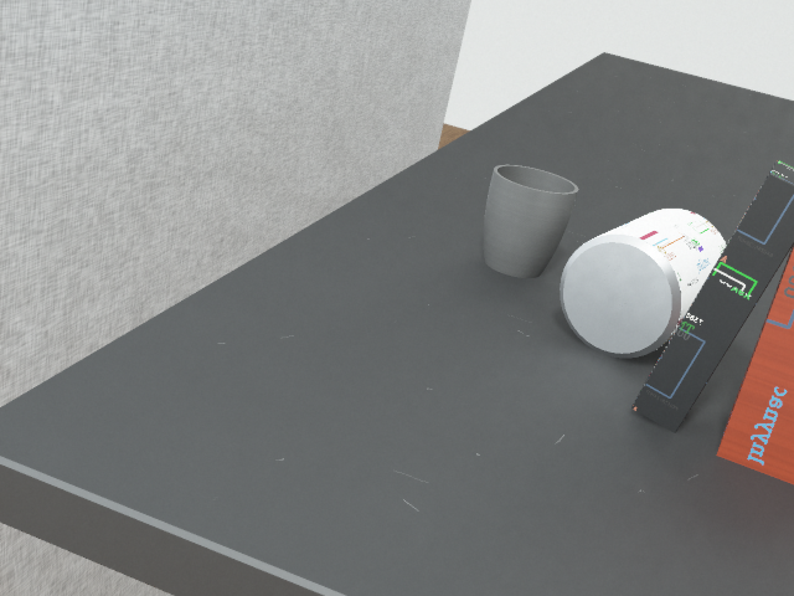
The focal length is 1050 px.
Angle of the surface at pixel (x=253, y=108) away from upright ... 0°
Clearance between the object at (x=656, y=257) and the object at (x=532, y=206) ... 0.037 meters
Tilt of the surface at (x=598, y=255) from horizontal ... 90°
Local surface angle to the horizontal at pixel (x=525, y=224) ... 86°
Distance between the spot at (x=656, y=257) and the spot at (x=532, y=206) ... 0.121 meters
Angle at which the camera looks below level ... 22°
